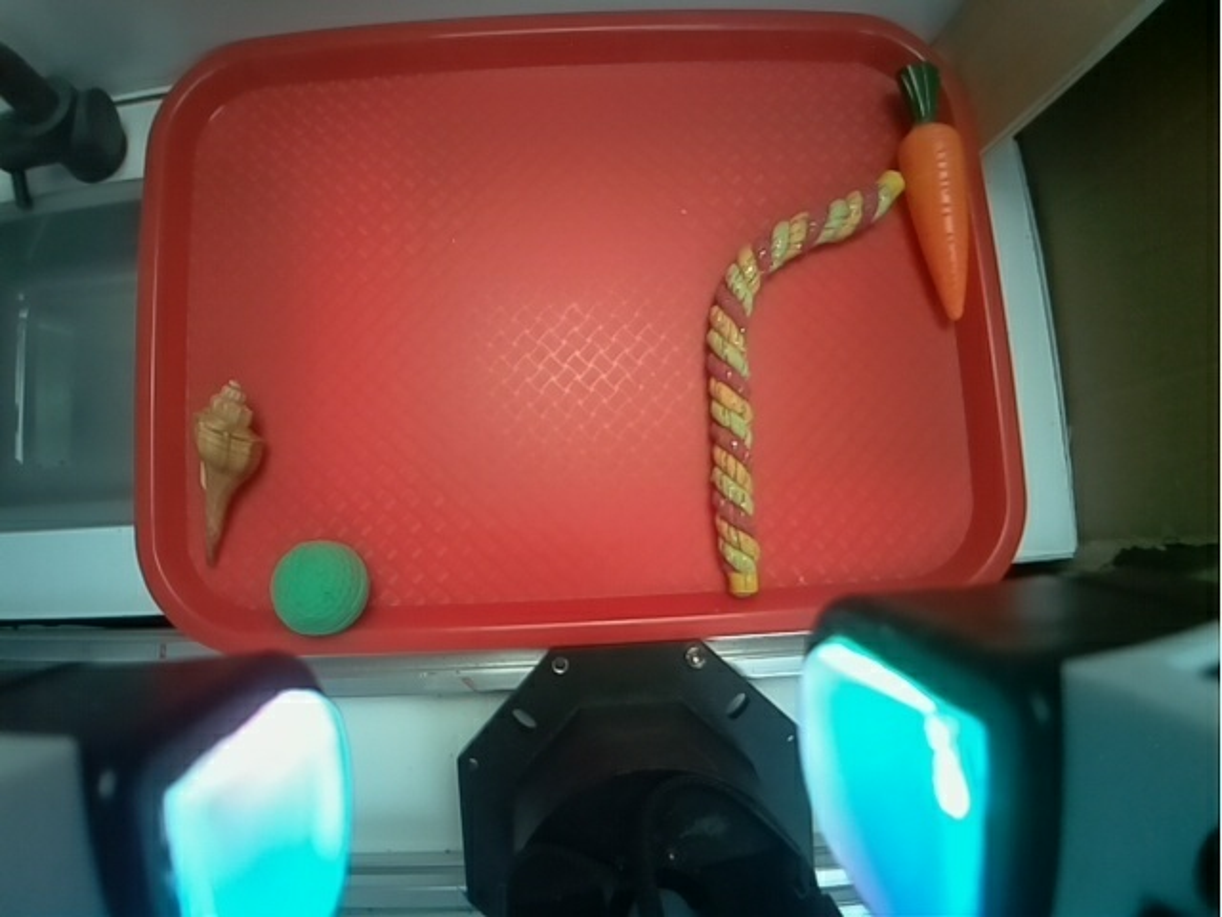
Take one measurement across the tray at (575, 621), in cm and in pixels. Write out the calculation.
Physical span ≈ 39.8 cm
Opposite edges: (138, 355), (999, 304)
Apparent span = √((999 − 138)² + (355 − 304)²) = 863 px
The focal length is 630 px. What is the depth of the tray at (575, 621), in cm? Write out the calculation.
Depth = focal length × physical span ÷ apparent span = 630 × 39.8 ÷ 863 = 29.1 cm
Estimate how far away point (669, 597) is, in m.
0.279
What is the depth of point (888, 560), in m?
0.282
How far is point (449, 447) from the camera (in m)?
0.286
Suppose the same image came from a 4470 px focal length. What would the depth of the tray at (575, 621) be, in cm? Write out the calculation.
Depth = focal length × physical span ÷ apparent span = 4470 × 39.8 ÷ 863 = 206.1 cm
